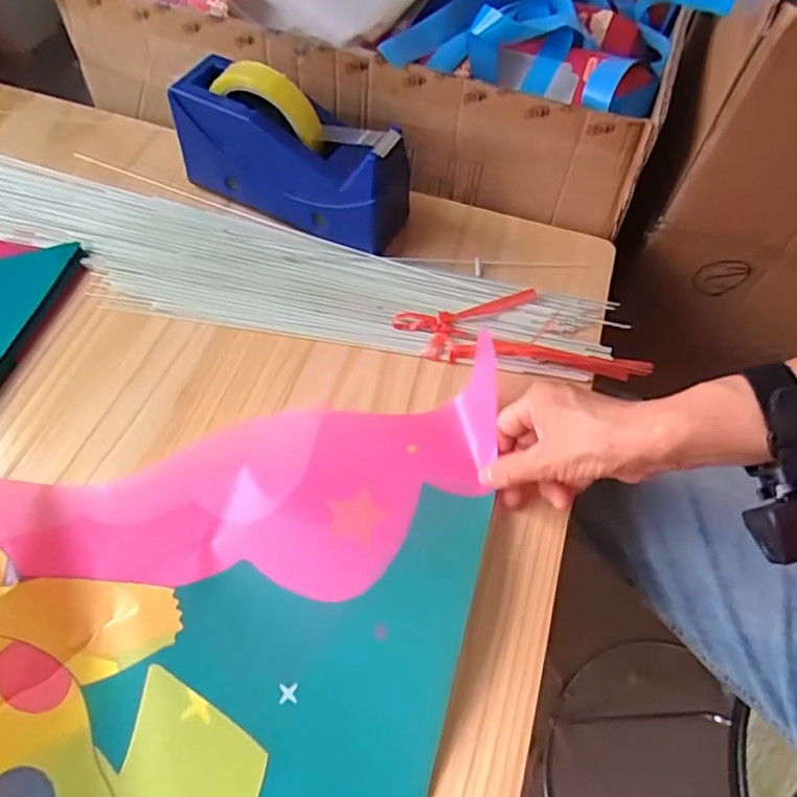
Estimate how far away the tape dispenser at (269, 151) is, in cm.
51.9
